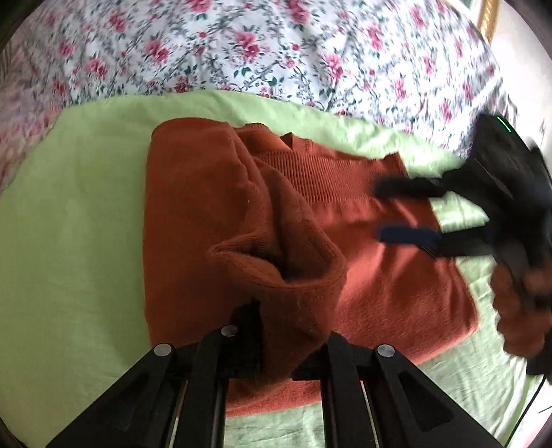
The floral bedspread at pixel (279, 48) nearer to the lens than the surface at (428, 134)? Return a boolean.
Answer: True
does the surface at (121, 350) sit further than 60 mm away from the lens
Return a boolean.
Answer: True
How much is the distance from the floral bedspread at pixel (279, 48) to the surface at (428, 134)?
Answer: 371 mm
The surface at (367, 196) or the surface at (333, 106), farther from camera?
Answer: The surface at (333, 106)
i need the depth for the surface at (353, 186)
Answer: 265 mm
